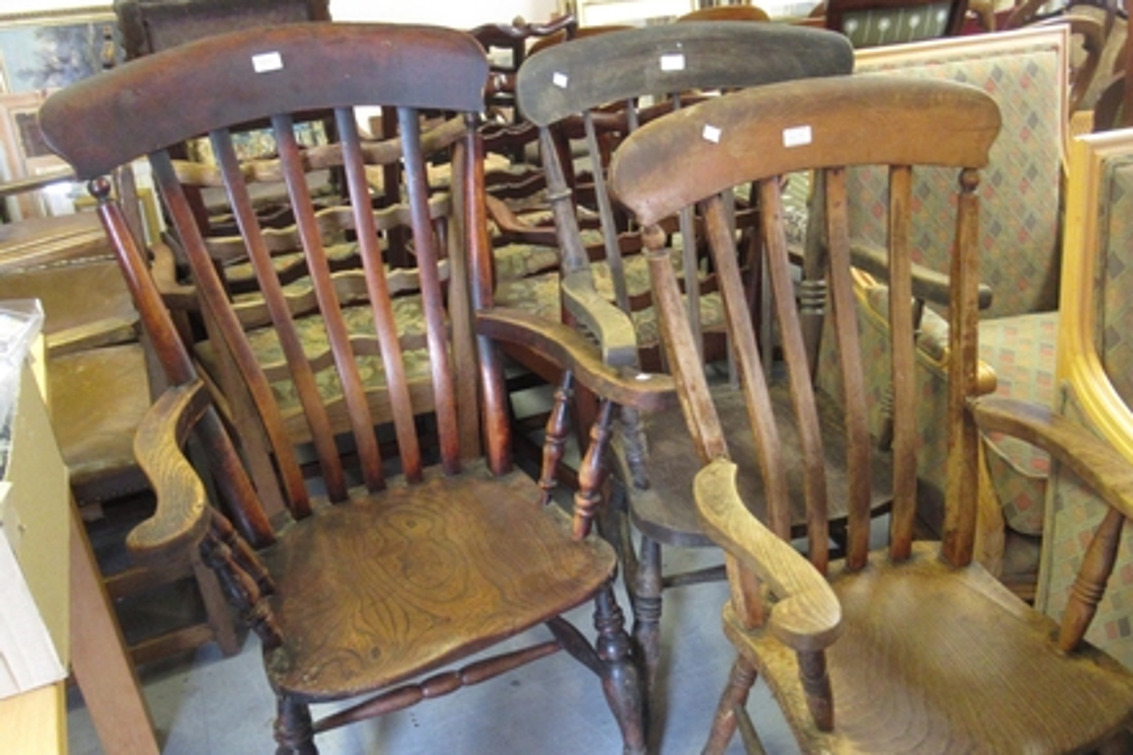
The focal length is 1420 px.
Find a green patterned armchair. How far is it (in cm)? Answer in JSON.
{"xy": [1002, 269], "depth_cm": 250.1}
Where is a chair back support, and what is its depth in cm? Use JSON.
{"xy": [312, 230], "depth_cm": 186.9}
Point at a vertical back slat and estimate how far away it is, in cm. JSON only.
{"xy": [964, 382], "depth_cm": 180.7}
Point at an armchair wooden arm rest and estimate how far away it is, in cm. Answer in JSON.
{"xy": [1105, 470], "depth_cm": 162.6}
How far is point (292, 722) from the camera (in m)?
1.763
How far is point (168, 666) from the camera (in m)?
2.414
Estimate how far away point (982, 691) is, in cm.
164.5
